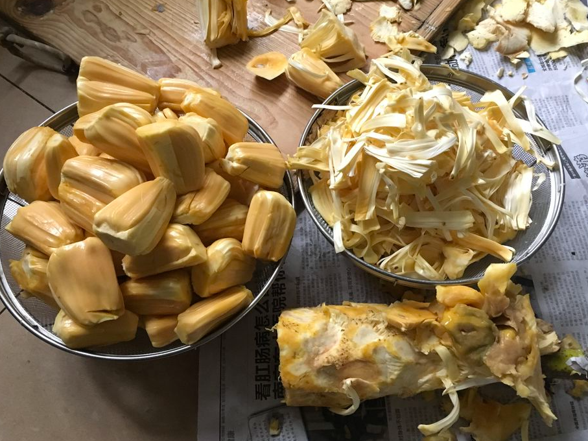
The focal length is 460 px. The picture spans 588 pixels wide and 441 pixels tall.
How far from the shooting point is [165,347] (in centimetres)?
59

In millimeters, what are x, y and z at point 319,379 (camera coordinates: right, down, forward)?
(33, 199, 574)

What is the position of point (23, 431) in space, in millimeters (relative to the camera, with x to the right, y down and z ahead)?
(-426, 333, 732)

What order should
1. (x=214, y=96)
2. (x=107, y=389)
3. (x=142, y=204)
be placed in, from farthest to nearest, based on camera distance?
(x=107, y=389) → (x=214, y=96) → (x=142, y=204)

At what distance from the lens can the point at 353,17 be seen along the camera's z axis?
0.78m

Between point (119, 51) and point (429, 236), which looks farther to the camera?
point (119, 51)

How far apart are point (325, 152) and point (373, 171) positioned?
81mm

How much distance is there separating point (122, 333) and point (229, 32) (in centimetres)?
49

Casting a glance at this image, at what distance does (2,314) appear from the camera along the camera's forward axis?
30.5 inches

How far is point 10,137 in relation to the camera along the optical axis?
2.79 ft

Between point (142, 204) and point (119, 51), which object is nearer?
point (142, 204)

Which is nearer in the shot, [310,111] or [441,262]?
[441,262]

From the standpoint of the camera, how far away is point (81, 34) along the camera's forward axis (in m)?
0.77

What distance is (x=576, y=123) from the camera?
0.78m

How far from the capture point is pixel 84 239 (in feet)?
1.77

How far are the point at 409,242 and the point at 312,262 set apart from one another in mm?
170

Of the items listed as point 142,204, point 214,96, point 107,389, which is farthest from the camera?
point 107,389

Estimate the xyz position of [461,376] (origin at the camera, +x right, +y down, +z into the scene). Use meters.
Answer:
(0.21, 0.19, 0.56)

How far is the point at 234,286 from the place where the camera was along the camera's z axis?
0.57 m

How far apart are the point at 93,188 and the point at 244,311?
0.23 meters

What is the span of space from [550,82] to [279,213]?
22.7 inches

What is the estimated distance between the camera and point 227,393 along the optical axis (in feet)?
2.29

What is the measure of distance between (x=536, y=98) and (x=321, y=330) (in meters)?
0.57
